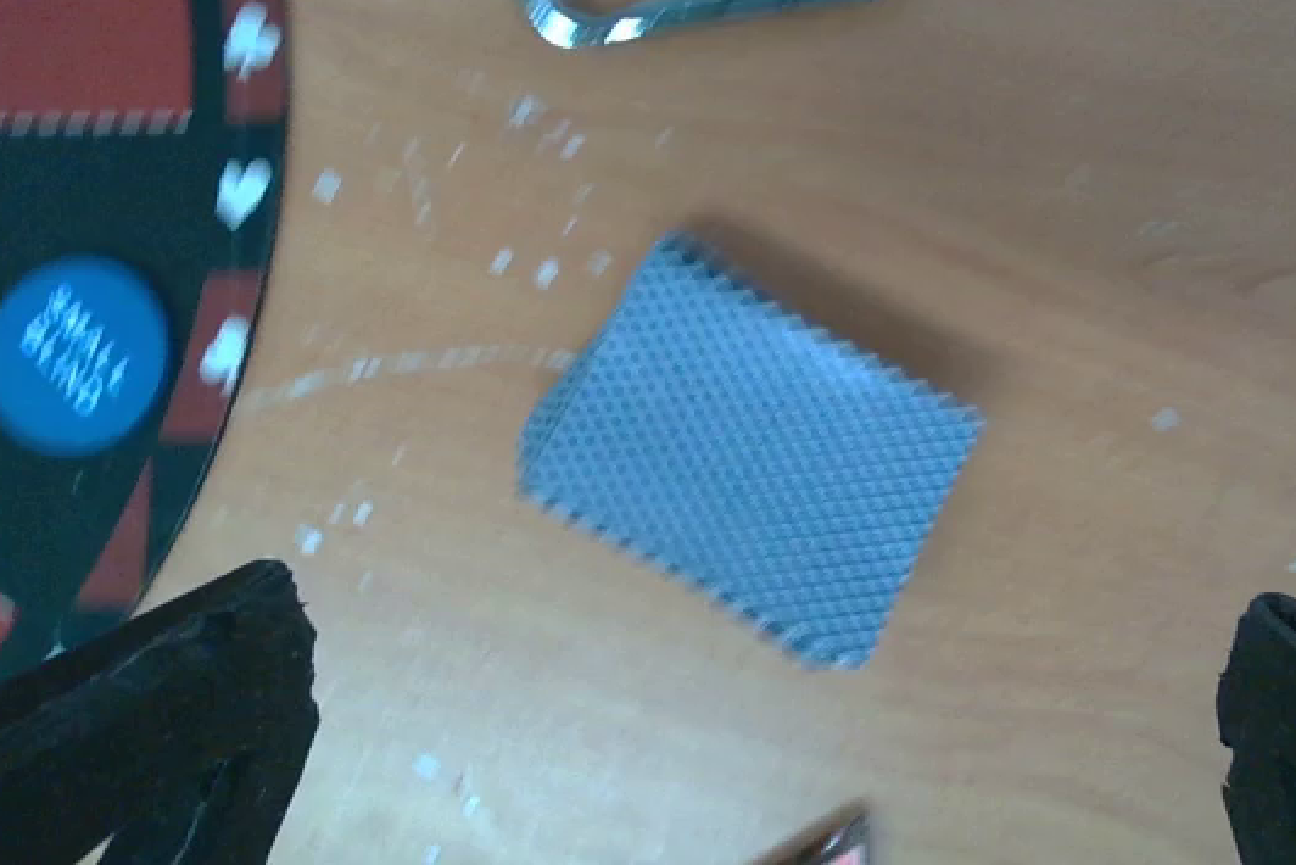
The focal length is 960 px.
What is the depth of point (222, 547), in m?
0.243
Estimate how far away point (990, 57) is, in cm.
24.7
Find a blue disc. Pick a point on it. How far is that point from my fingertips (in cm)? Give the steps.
Where the fingertips would meet: at (776, 620), depth ≈ 9.6 cm
Blue disc: at (76, 335), depth ≈ 24.5 cm
Ahead = object depth - fingertip depth = 24.5 - 9.6 = 14.9 cm
Right of the fingertips ≈ -18.0 cm
Down from the fingertips ≈ -2.2 cm
Total distance = √(ahead² + right² + down²) = √(14.9² + (-18.0)² + (-2.2)²) = 23.5 cm
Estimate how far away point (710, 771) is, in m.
0.234
